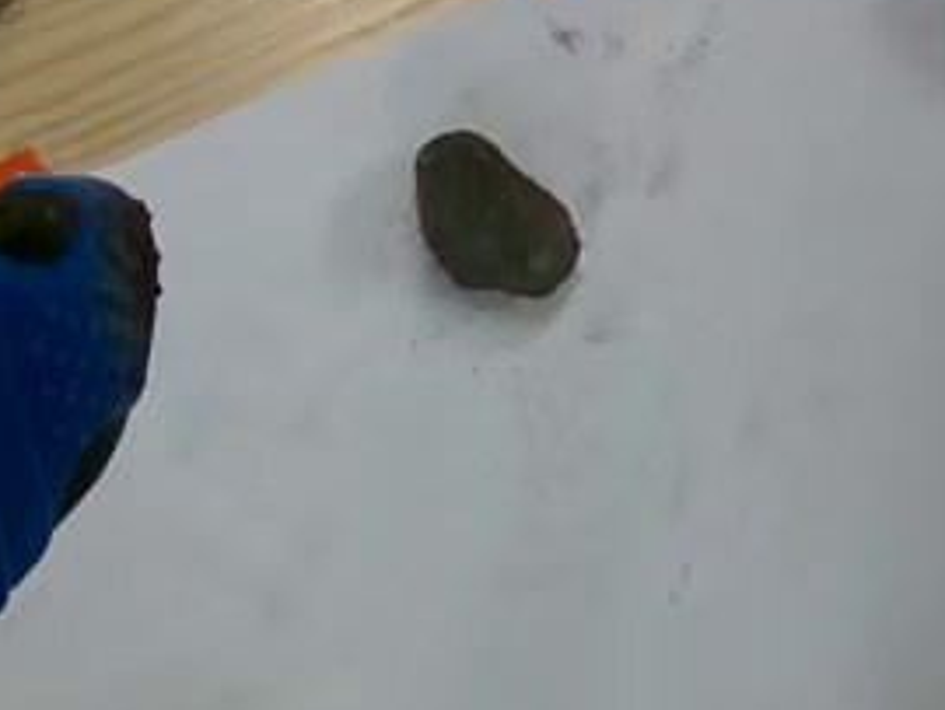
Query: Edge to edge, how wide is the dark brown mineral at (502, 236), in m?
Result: 0.019 metres
